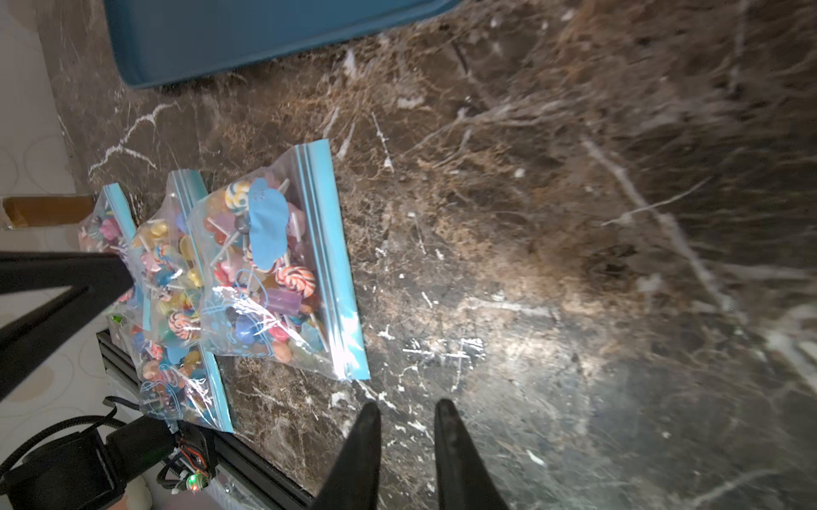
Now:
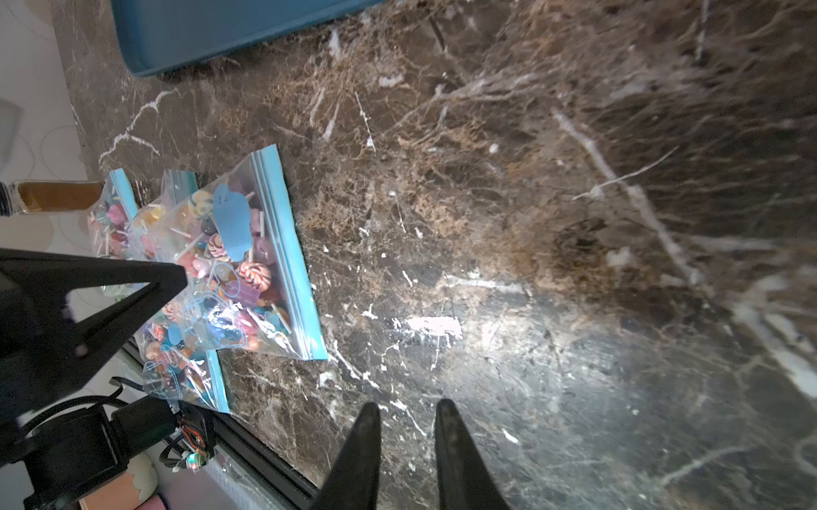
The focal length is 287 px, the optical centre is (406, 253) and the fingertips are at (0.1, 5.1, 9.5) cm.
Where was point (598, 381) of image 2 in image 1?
[627, 404]
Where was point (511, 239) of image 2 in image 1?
[538, 263]
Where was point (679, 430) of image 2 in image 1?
[711, 453]
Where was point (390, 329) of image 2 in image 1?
[409, 350]
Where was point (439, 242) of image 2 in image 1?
[461, 264]
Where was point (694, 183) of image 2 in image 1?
[727, 212]
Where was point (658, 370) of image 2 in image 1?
[690, 394]
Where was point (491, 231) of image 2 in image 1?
[516, 254]
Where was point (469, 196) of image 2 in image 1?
[493, 219]
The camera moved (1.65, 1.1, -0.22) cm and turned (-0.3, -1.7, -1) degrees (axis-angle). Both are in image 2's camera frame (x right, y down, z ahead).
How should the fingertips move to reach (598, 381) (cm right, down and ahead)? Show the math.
In image 1: (627, 404)
Lens distortion: small
With the camera's turn undone = (627, 404) rotated by (0.3, 1.7, 1) degrees = (637, 410)
Shift in x = 637 - 598 = 39 px
Pixels from centre = 637 - 406 = 231 px
Depth = (focal length · move right - pixels from centre · move ahead) / shift = (287 · 1.65 - 231 · (-0.22)) / 39 = (473.55 - (-50.82)) / 39 = 524.37 / 39 = 13.4 cm
Right of the camera ≈ 9.0 cm
Down from the camera ≈ 5.7 cm
Offset = (right, down, depth) - fingertips = (9.0, 5.7, 13.4) - (0.1, 5.1, 9.5) = (8.9, 0.6, 3.9) cm
Between the fingers? no
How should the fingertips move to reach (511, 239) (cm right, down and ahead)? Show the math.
In image 1: (538, 263)
Lens distortion: small
With the camera's turn undone = (538, 263) rotated by (0.3, 1.7, 1) degrees = (548, 264)
Shift in x = 548 - 511 = 37 px
Pixels from centre = 548 - 406 = 142 px
Depth = (focal length · move right - pixels from centre · move ahead) / shift = (287 · 1.65 - 142 · (-0.22)) / 37 = (473.55 - (-31.24)) / 37 = 504.79 / 37 = 13.6 cm
Right of the camera = (x - centre x) · depth / focal length = (511 - 406) · 13.6 / 287 = 5.0 cm
Down from the camera = (y - centre y) · depth / focal length = (239 - 253) · 13.6 / 287 = -0.7 cm
Offset = (right, down, depth) - fingertips = (5.0, -0.7, 13.6) - (0.1, 5.1, 9.5) = (4.9, -5.8, 4.1) cm
Between the fingers? no
